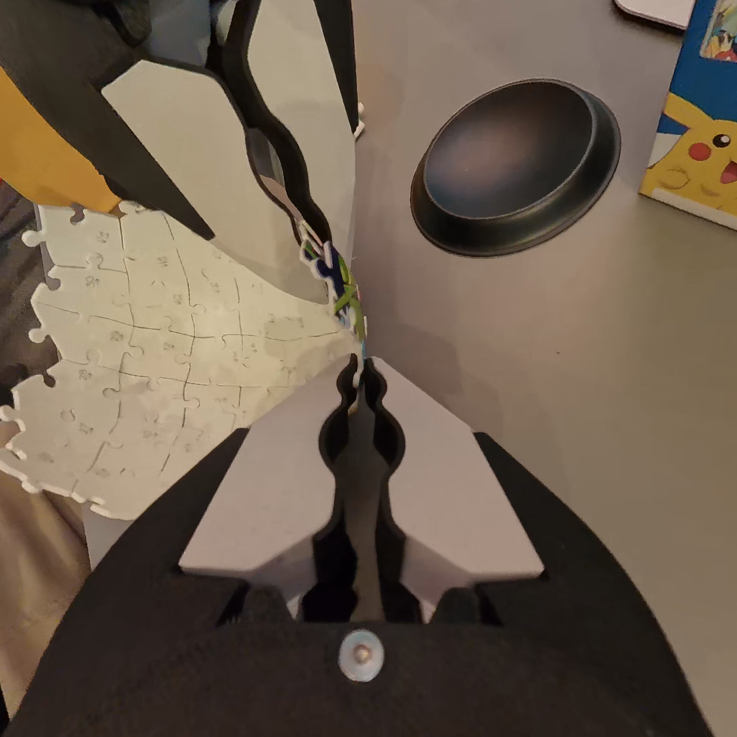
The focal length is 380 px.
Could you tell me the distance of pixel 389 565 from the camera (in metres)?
0.074

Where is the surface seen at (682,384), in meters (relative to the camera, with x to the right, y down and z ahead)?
(0.107, 0.007, 0.132)

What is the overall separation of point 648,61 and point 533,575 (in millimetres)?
223

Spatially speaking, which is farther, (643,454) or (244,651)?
(643,454)

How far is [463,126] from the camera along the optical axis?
193mm

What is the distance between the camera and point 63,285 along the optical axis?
0.162 meters

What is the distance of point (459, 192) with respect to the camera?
182mm

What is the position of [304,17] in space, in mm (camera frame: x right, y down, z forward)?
(-18, -97, 113)

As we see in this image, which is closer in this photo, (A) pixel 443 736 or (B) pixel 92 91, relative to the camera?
(A) pixel 443 736

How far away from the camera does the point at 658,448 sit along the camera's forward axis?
128mm

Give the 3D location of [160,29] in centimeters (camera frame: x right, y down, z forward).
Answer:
(-5.7, -9.1, 10.9)

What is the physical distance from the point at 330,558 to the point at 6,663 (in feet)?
0.992

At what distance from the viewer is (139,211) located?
164 mm

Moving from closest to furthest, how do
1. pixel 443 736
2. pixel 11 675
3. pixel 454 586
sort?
pixel 443 736, pixel 454 586, pixel 11 675

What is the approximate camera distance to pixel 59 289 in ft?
0.532

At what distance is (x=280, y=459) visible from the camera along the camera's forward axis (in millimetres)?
84

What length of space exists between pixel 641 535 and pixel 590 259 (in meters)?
0.105

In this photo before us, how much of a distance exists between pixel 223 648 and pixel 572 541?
0.198 feet

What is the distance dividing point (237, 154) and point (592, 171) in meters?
0.139

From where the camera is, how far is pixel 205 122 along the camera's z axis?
0.355ft

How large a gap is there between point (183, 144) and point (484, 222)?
0.394 feet

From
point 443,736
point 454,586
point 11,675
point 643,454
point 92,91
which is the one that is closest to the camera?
point 443,736

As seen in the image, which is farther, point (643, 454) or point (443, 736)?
point (643, 454)
